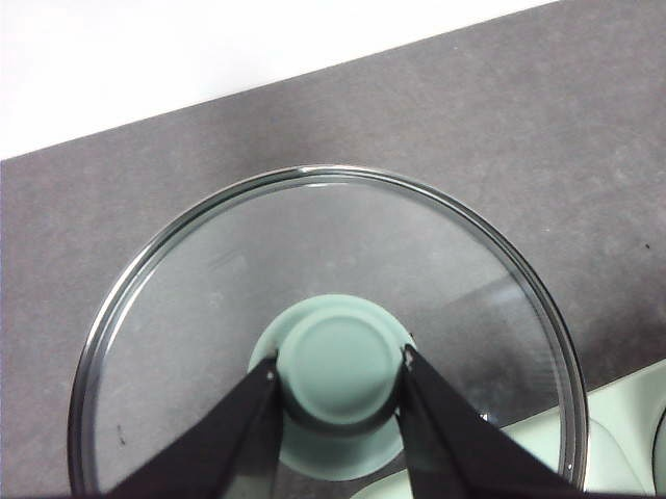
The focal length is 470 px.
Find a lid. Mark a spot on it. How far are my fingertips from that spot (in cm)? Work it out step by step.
Where the fingertips would meet: at (344, 363), depth: about 12.3 cm
Lid: at (399, 267), depth: about 37.2 cm
Forward = object depth - fingertip depth = 37.2 - 12.3 = 24.9 cm
Right of the fingertips: about 4.5 cm
Down from the fingertips: about -1.6 cm
Total distance = sqrt(forward^2 + right^2 + down^2) = sqrt(24.9^2 + 4.5^2 + (-1.6)^2) = 25.4 cm
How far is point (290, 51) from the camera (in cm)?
46.8
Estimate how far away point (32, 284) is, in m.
0.39
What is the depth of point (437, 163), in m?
0.44
